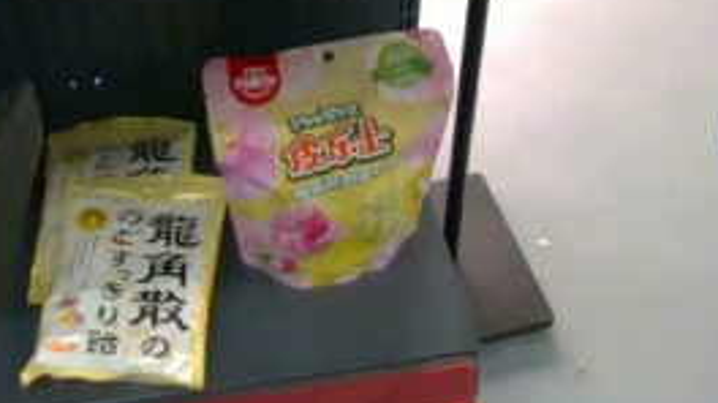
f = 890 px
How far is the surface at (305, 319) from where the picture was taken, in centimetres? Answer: approx. 70.7 cm
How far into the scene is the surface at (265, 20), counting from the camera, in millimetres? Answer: approx. 787 mm
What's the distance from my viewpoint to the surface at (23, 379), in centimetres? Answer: approx. 65.3 cm
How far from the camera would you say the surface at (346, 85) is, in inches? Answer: approx. 24.4 in
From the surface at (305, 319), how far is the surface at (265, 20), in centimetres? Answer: approx. 26.8 cm
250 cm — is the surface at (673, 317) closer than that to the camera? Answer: yes
